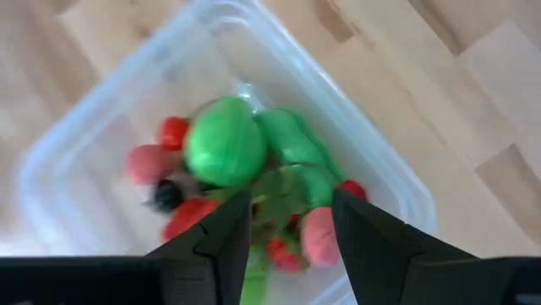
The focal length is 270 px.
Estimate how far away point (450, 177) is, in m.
0.184
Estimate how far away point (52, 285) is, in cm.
3.5
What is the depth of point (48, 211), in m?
0.215
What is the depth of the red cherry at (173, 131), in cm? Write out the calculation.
Actual size ~ 2.1 cm
Endpoints: (167, 149), (178, 117)
Size in the image = sqrt((178 - 167)**2 + (149 - 117)**2) = 34 px
Distance = focal length * actual size / size in the image = 270 * 2.1 / 34 = 16.7 cm
